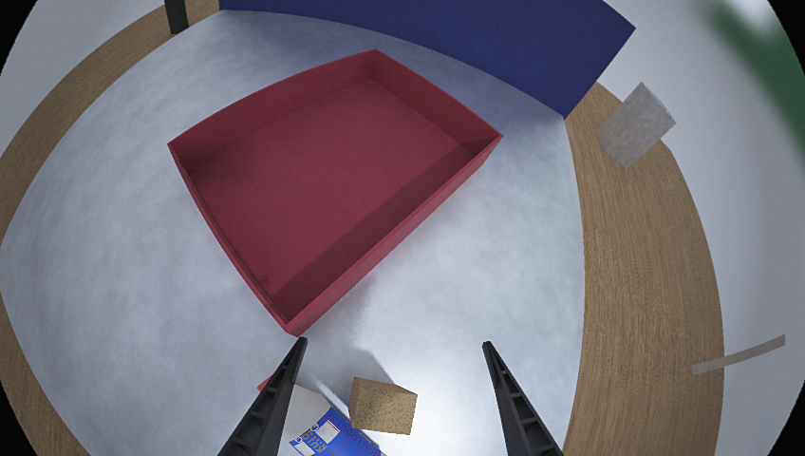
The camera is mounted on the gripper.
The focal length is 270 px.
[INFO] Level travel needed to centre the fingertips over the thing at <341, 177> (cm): 23.0
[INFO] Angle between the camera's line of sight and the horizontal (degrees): 60
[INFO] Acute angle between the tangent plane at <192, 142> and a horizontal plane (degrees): 90
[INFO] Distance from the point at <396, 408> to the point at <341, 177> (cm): 26.1
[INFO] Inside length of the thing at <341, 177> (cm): 34.4
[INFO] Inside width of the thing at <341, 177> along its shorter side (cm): 25.3
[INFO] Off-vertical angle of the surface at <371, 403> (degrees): 90
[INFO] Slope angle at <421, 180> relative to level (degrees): 0
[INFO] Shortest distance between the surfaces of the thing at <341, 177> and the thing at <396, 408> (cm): 6.5
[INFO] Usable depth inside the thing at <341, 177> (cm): 6.3
